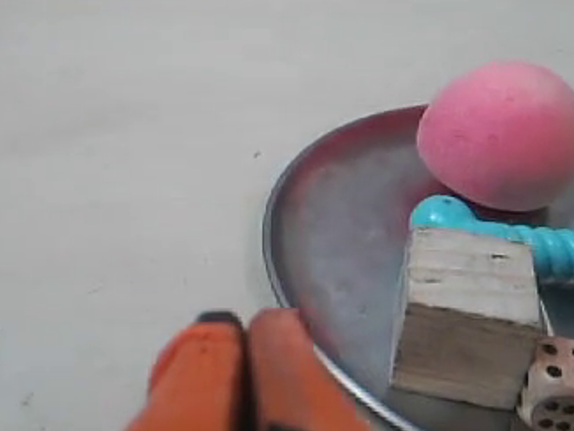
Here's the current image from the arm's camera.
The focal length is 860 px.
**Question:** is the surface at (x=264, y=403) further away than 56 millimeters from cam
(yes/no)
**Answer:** yes

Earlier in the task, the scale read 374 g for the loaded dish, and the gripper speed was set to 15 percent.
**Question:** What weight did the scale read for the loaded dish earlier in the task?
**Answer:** The scale read 374 g for the loaded dish.

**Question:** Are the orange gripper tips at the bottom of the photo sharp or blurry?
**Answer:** Blurry

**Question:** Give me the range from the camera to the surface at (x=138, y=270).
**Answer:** roughly 409 millimeters

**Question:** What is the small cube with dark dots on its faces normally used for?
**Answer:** It is a die, normally rolled to get a random number in games.

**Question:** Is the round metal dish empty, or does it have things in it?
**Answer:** It has things in it

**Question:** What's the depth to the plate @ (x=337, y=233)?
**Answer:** roughly 438 millimeters

